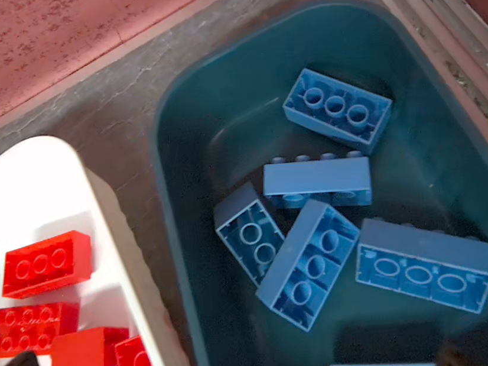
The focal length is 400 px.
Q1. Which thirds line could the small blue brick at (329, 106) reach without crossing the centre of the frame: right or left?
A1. right

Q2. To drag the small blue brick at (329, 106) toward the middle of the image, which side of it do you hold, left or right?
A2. left

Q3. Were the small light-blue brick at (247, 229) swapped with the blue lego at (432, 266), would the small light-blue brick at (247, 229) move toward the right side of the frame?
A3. yes

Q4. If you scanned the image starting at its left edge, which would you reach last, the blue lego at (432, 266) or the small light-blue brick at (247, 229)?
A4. the blue lego

